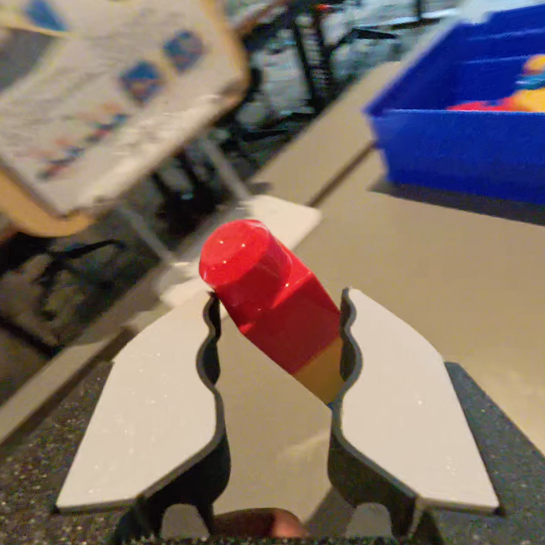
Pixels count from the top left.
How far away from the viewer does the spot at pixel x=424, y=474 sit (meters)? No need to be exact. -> 0.06
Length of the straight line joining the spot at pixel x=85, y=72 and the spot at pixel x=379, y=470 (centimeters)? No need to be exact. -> 48
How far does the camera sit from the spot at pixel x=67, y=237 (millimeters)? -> 2968
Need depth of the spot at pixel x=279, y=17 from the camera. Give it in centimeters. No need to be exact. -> 195
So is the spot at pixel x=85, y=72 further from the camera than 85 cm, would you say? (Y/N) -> N
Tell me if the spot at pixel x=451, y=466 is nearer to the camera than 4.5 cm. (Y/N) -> N
